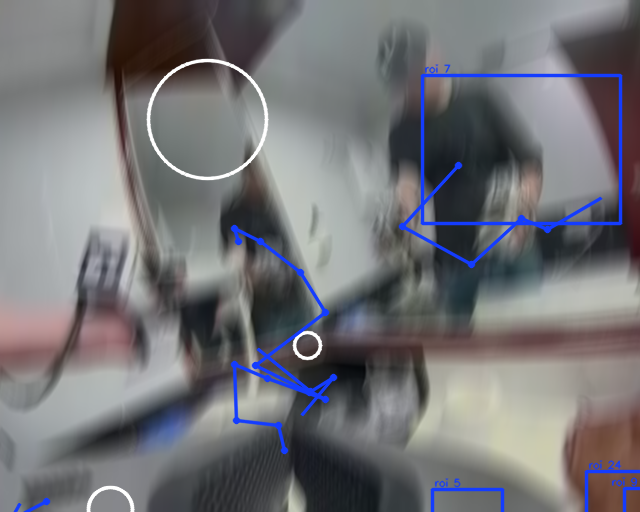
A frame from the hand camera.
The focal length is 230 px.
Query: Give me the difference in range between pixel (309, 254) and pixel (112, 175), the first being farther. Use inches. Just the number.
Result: 17.5
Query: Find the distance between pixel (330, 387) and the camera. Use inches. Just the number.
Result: 19.2
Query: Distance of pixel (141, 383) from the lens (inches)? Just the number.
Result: 16.7
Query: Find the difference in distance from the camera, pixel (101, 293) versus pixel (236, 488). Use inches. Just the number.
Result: 5.2
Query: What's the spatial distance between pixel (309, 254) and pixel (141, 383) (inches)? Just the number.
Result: 29.5
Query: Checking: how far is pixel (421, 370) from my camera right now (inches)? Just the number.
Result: 13.7
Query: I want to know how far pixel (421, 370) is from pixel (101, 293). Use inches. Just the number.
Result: 18.6
